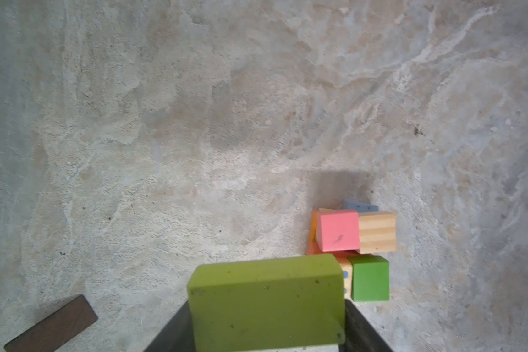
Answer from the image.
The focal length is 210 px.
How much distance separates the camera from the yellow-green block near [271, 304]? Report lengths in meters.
0.082
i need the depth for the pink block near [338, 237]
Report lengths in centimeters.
17.2
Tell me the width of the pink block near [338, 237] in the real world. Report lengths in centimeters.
3.4
